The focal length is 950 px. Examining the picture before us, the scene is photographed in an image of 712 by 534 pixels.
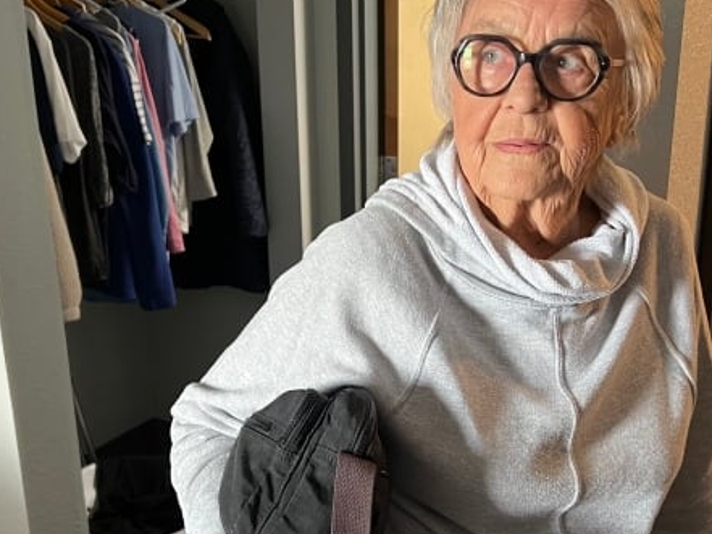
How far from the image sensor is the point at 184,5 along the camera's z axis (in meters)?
2.72

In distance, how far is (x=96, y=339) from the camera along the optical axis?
298 cm

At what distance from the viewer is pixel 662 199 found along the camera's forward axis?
1.04 metres

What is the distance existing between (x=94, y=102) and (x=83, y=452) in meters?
1.15

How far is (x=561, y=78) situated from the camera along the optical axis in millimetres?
809

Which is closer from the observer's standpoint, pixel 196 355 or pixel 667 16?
pixel 667 16

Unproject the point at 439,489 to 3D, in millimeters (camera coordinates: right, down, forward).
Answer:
(73, 194, 819)

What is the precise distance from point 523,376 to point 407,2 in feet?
5.82

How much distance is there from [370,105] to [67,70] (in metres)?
0.83

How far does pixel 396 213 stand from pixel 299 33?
1.85 meters

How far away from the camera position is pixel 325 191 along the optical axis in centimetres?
278

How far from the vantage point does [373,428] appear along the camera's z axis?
730mm

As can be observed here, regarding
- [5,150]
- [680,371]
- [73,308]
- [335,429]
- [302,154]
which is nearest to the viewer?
[335,429]

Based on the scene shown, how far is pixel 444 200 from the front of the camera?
32.6 inches

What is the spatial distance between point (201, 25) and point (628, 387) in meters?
2.06

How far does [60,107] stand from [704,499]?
1.64 metres

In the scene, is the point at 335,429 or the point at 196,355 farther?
the point at 196,355

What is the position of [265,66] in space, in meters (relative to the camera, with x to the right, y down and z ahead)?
(-0.25, -0.54, 2.64)

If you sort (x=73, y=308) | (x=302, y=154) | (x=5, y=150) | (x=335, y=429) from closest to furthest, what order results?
(x=335, y=429) < (x=5, y=150) < (x=73, y=308) < (x=302, y=154)

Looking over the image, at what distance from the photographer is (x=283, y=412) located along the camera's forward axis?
0.75 metres

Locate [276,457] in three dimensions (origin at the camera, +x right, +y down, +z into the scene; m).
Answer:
(-0.06, 0.15, 0.74)

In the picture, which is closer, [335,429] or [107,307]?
[335,429]

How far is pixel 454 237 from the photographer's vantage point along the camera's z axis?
0.81 m
